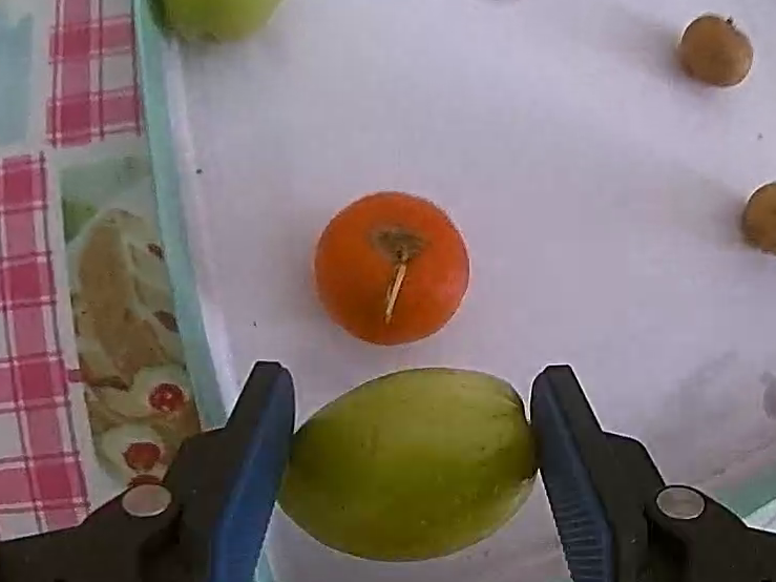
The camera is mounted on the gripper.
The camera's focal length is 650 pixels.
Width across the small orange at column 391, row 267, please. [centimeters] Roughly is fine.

4

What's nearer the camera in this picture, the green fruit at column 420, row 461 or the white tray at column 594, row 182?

green fruit

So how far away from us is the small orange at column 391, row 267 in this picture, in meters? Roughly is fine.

0.14

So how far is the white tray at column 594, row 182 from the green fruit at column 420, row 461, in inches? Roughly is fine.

5

